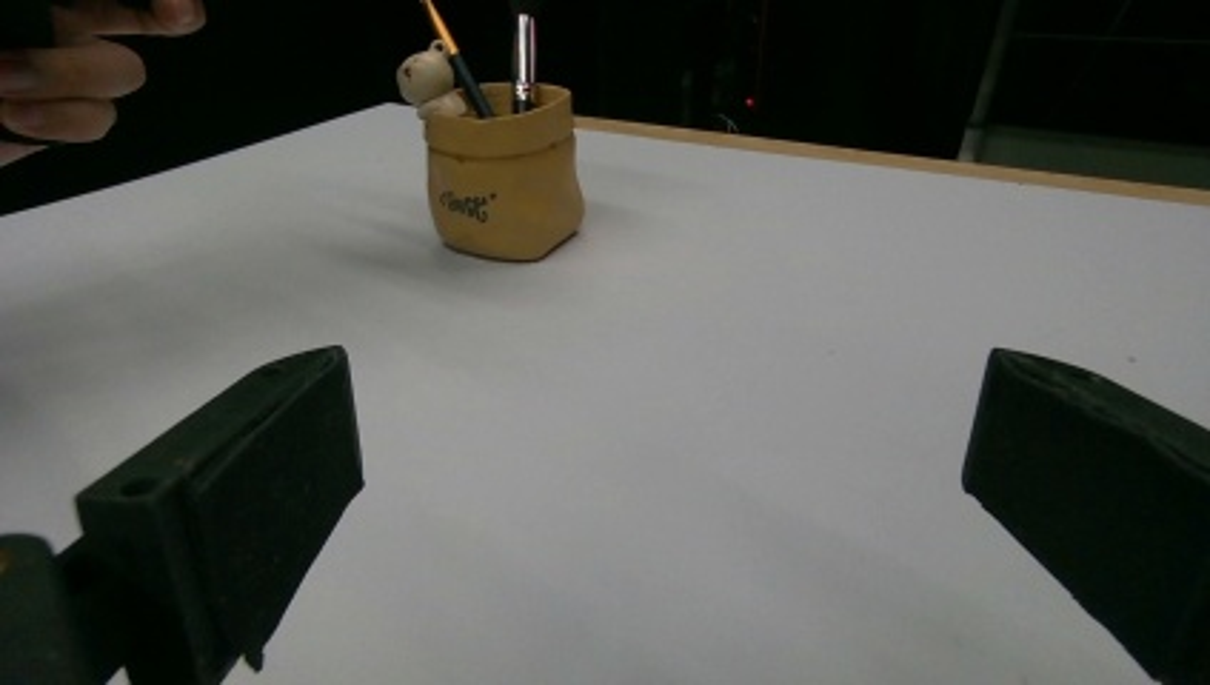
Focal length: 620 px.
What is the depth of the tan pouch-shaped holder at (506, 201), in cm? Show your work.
Real size ≈ 7.6 cm
Opposite edges: (428, 176), (573, 169)
Apparent size = sqrt((573 - 428)^2 + (176 - 169)^2) = 145 px
Depth = focal length * real size / apparent size = 620 * 7.6 / 145 = 32.5 cm
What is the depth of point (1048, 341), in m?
0.238
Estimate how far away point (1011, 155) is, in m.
1.456
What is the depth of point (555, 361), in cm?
25.2
